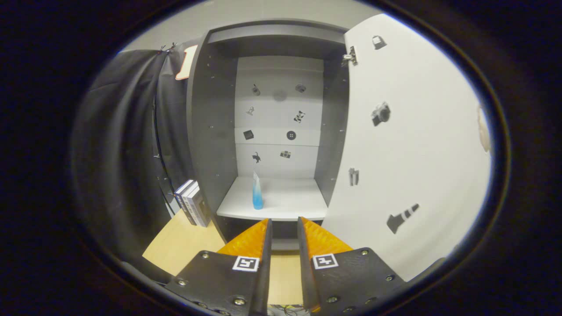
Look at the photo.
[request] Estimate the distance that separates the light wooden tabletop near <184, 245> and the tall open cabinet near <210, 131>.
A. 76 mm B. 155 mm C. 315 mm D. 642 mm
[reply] D.
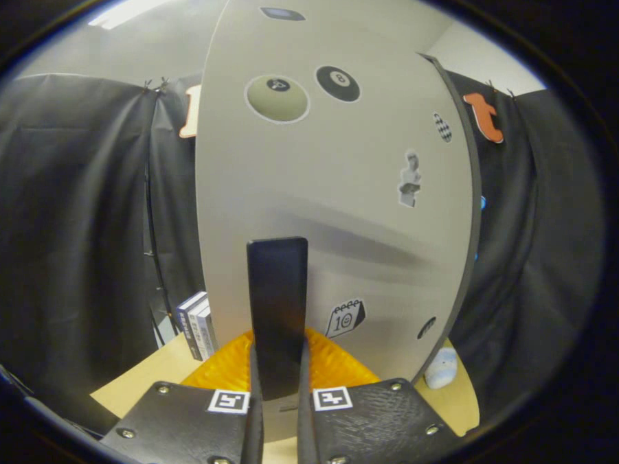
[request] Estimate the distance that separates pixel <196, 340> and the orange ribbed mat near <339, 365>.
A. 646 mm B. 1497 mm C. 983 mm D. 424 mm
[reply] A.
